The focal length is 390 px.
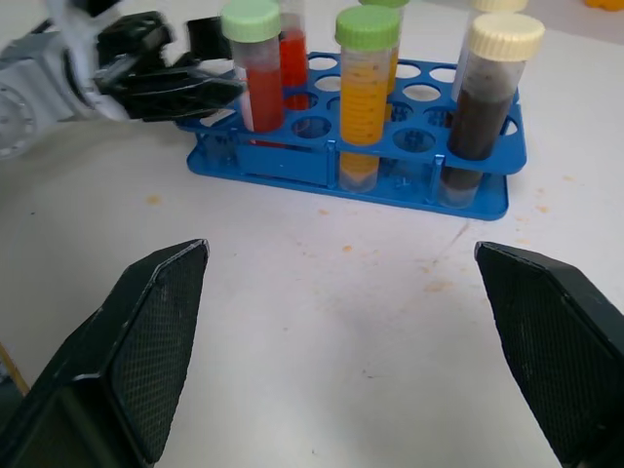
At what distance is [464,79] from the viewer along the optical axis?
0.703ft

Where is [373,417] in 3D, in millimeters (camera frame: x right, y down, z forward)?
(32, 90, 185)

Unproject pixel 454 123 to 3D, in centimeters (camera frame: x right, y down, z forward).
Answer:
(8.9, -6.6, 23.3)

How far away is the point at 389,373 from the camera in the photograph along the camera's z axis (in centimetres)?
19.8

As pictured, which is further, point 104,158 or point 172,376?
point 104,158

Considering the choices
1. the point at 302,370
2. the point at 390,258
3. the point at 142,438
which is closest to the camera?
the point at 142,438

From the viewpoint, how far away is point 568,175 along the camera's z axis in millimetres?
290

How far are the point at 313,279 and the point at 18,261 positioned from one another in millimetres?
199

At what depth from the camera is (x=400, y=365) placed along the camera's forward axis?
20.1 cm

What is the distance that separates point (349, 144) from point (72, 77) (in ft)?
0.620

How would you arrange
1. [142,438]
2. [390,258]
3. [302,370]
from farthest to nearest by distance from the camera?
[390,258] → [302,370] → [142,438]

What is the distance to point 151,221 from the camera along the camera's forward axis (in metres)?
0.276

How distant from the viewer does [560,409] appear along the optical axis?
0.068m

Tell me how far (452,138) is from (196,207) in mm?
183

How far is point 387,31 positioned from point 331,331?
0.531 feet

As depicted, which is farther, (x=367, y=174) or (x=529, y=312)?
(x=367, y=174)

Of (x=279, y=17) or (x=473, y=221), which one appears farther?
(x=473, y=221)

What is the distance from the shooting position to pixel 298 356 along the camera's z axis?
20.6 cm

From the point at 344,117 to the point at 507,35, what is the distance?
9.7cm

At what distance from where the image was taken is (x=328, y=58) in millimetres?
351

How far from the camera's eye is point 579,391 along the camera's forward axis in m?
0.064

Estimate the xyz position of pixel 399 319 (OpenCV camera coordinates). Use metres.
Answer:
(0.052, 0.050, 0.219)

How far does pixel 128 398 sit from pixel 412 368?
170 mm
